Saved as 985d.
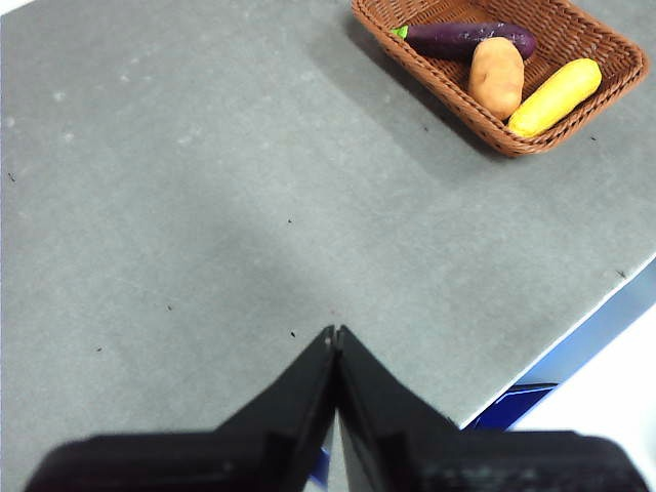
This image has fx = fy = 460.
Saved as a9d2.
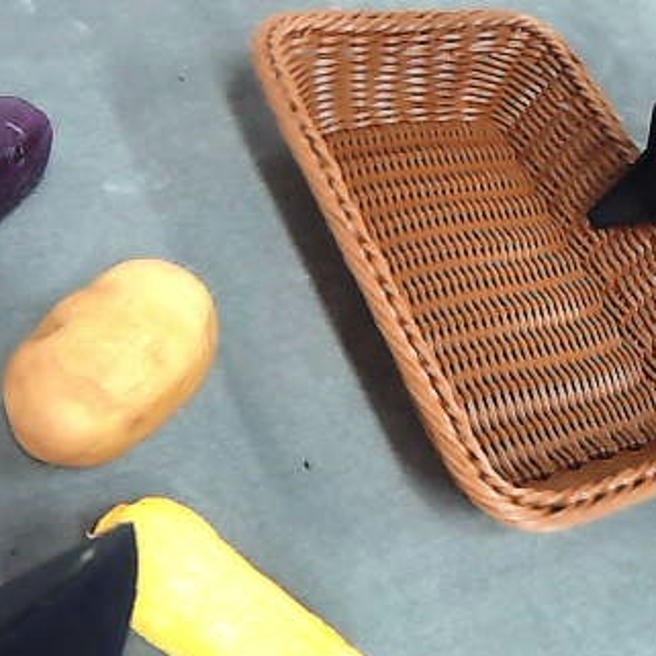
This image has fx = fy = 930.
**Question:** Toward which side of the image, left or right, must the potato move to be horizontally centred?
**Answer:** Right.

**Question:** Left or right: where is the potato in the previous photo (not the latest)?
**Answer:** Right.

